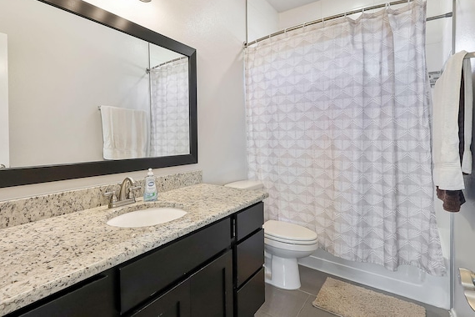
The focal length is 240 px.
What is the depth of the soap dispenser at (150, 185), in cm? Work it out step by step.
Edges: (150, 168), (150, 201)
Real span ~ 18.2 cm
Span in the image = 201 - 168 = 33 px
Depth = focal length * real span / span in the image = 240 * 18.2 / 33 = 132.4 cm
